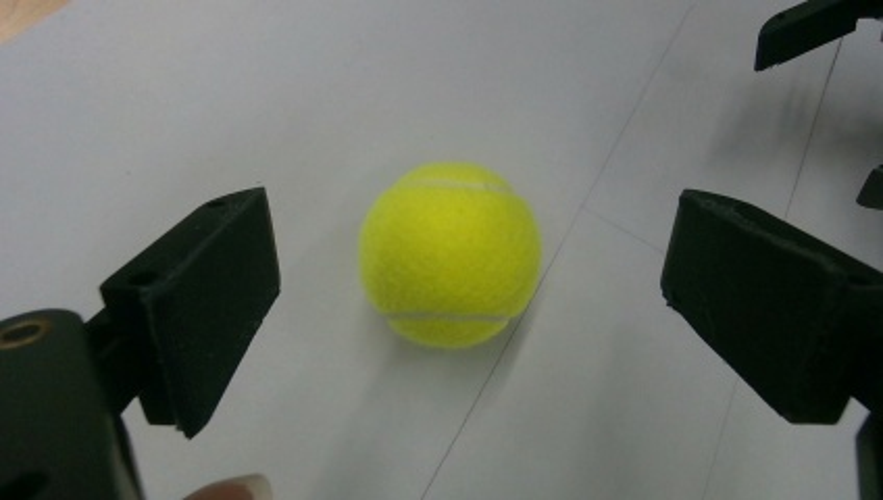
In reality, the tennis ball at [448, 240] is 5.9 cm wide.
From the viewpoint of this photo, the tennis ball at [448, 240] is 13.7 cm away.
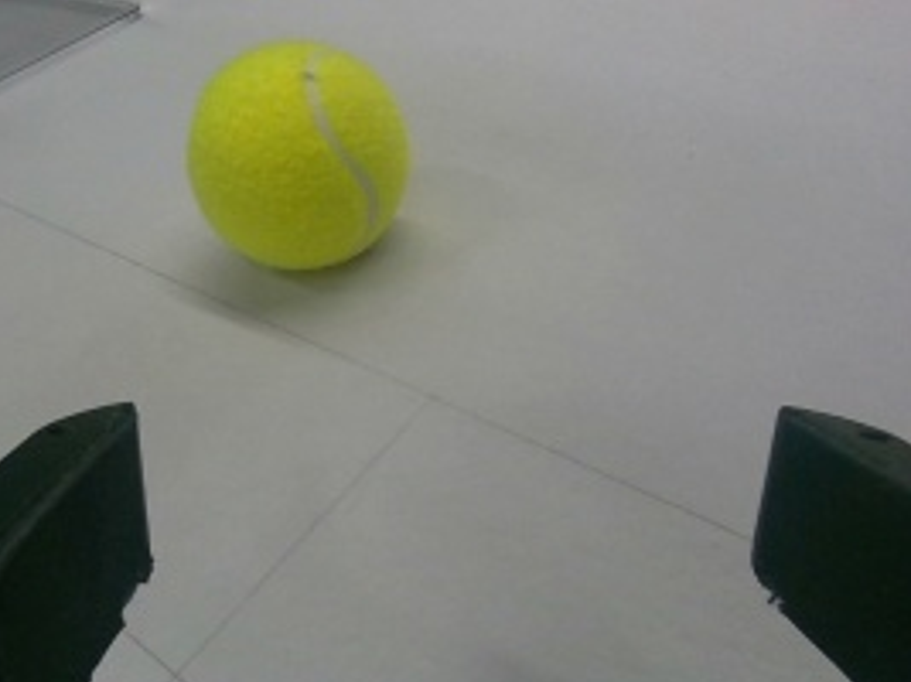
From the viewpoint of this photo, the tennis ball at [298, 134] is 19.7 cm away.
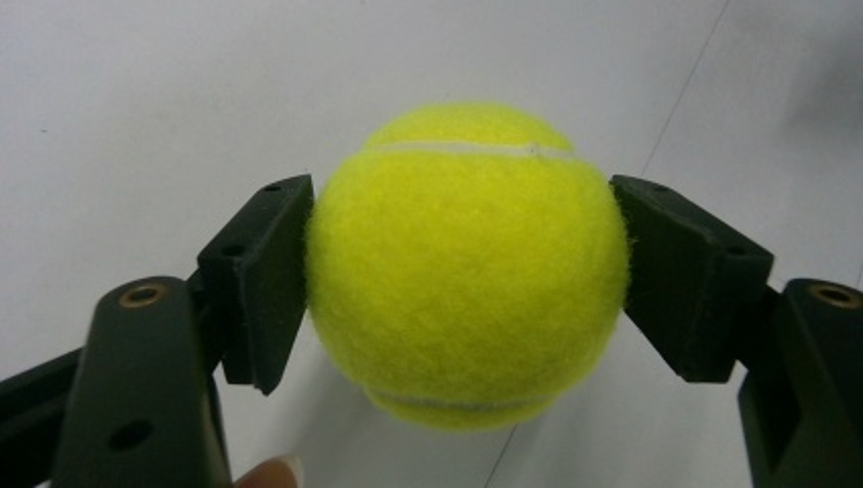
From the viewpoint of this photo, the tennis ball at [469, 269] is 6.0 cm away.
